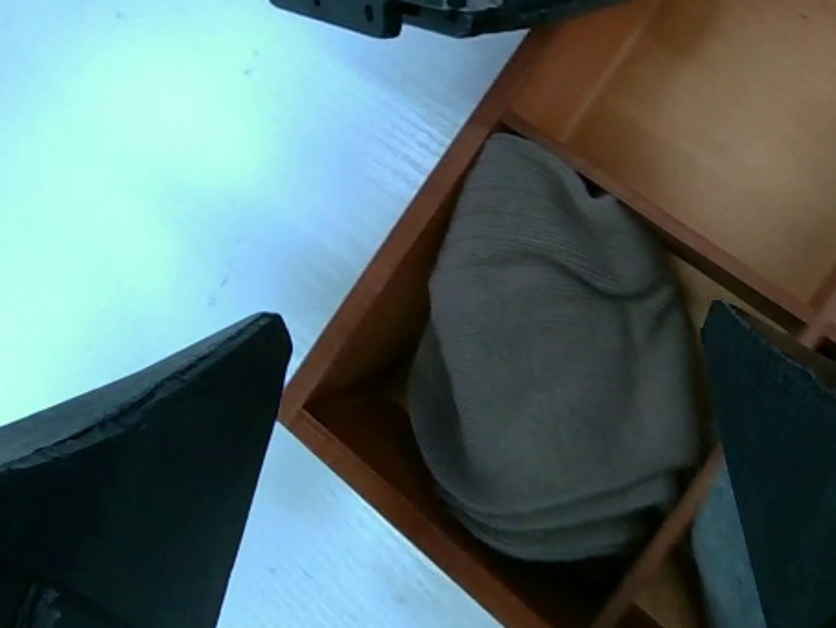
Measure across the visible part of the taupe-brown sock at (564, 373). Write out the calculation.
Real span ≈ 8.1 cm
Opposite edges: (524, 560), (603, 193)
Span in the image = √((603 - 524)² + (560 - 193)²) = 375 px
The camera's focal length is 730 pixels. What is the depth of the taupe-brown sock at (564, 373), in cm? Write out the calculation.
Distance = focal length · real span / span in the image = 730 · 8.1 / 375 = 15.8 cm
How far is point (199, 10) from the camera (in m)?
0.254
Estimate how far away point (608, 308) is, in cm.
15.9
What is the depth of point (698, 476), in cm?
15.1
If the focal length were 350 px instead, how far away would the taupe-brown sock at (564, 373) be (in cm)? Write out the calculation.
Distance = focal length · real span / span in the image = 350 · 8.1 / 375 = 7.6 cm
